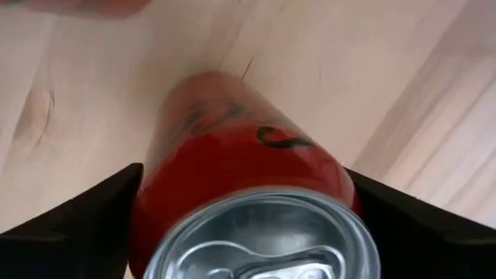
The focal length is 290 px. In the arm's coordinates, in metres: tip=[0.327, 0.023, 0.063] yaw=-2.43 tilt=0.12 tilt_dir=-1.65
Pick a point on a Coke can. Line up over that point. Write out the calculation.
Coke can: at (246, 207)
Spot straight below the gripper: (237, 173)
Offset right in the image: about -0.005 m (measured parallel to the ground, though from here the point appears right of the landing spot)
Offset up in the image: about 0.011 m (measured parallel to the ground, though from here the point appears below the landing spot)
Image right, in the arm's axes = (cos(yaw), sin(yaw)) = (cos(-2.43), sin(-2.43)) = (-0.757, -0.653)
Image up, in the arm's axes = (-sin(yaw), cos(yaw)) = (0.653, -0.757)
Move = offset right * image right + offset up * image up = -0.005 * (-0.757, -0.653) + 0.011 * (0.653, -0.757) = (0.011, -0.005) m
New position = tip + move = (0.327, 0.023) + (0.011, -0.005) = (0.338, 0.018) m
Distance to move = sqrt(0.011^2 + (-0.005)^2) = 0.012 m
Lined up before the move (within 0.02 m)? 0.012 < 0.02, so yes
